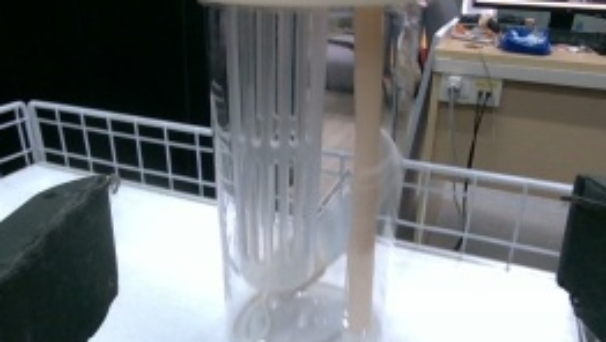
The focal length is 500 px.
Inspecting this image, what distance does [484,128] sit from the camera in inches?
58.45

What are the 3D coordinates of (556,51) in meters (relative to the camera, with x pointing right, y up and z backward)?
(0.732, 0.345, -1.456)

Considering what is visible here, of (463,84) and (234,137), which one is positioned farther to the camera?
(463,84)

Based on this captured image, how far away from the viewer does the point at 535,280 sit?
0.268 meters

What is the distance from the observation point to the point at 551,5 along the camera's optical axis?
5.381 feet

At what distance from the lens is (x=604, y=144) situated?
1370mm

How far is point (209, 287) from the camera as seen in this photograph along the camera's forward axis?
0.259 metres

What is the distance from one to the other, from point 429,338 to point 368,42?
0.469ft

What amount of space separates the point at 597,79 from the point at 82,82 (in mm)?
1337

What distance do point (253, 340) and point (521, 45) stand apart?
144.7 centimetres

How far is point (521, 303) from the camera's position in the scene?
25.0cm

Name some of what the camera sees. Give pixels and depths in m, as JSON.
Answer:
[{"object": "tumbler", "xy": [308, 179], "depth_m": 0.167}]

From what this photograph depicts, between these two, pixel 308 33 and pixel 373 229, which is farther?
pixel 373 229

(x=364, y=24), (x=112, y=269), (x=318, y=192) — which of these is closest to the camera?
(x=112, y=269)

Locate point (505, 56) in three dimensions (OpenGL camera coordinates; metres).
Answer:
(0.564, 0.320, -1.405)

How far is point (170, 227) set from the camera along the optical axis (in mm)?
315

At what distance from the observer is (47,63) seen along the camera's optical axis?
1.324 meters

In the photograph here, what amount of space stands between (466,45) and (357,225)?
4.741ft
